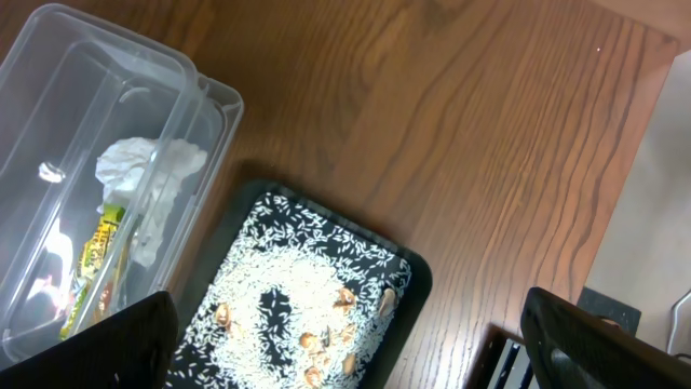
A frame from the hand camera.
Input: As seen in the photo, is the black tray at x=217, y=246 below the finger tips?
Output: No
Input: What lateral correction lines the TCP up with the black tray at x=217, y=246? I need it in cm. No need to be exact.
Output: Left 12 cm
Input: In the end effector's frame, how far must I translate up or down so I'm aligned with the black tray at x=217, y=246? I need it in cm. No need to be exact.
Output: Down 11 cm
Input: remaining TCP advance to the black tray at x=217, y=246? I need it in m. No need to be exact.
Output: Approximately 0.21 m
